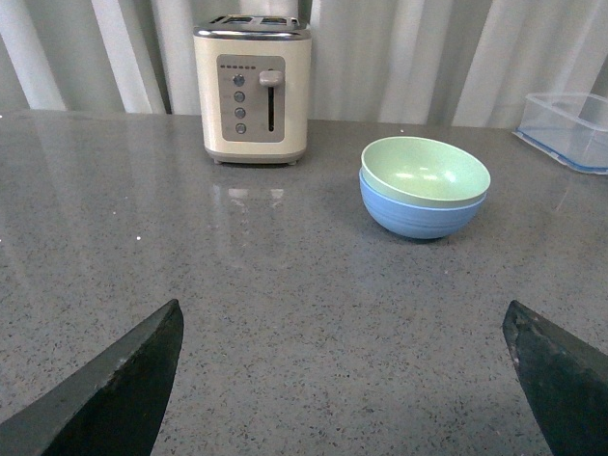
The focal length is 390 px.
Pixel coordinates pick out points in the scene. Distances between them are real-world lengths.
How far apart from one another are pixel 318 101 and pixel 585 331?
594 millimetres

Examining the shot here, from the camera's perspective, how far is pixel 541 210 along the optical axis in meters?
0.487

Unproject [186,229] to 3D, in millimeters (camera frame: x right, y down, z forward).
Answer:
(-127, 2, 418)

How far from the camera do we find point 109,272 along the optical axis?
0.351m

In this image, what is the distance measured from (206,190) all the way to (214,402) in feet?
1.010

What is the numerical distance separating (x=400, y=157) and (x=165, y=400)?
0.420 meters

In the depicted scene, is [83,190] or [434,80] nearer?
[83,190]

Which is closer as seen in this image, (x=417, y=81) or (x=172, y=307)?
(x=172, y=307)

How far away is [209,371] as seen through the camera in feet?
0.869

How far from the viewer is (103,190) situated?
1.605 feet

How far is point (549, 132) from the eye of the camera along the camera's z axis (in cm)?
67.1

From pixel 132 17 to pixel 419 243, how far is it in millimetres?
639

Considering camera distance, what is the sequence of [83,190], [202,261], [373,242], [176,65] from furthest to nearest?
[176,65]
[83,190]
[373,242]
[202,261]

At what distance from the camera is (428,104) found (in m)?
0.770

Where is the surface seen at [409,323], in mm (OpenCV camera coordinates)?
(86, 78, 311)

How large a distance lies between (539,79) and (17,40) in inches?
38.92

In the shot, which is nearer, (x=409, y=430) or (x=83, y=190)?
(x=409, y=430)

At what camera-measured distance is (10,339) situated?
0.281 m

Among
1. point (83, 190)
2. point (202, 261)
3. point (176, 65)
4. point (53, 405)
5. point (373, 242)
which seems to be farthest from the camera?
point (176, 65)

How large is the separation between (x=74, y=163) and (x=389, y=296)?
493 millimetres

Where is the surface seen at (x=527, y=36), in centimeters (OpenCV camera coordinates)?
(41.3, -35.5, 71.1)

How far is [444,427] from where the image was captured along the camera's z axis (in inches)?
9.30

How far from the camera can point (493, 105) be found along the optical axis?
77.5 cm
